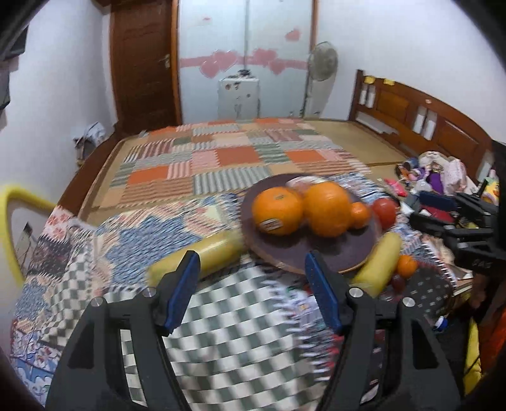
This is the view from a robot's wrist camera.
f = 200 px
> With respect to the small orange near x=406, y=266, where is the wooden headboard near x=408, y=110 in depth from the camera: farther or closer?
farther
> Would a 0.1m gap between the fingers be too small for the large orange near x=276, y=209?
no
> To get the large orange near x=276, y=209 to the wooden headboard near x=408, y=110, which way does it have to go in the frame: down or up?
up
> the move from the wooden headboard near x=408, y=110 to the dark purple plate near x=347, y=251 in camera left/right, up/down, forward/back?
left by 0.971m, down by 0.713m, back by 0.701m
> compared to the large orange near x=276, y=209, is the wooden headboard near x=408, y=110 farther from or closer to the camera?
farther
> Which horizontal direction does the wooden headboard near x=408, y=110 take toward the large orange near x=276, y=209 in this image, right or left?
left
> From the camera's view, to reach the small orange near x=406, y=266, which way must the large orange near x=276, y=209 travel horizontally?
right
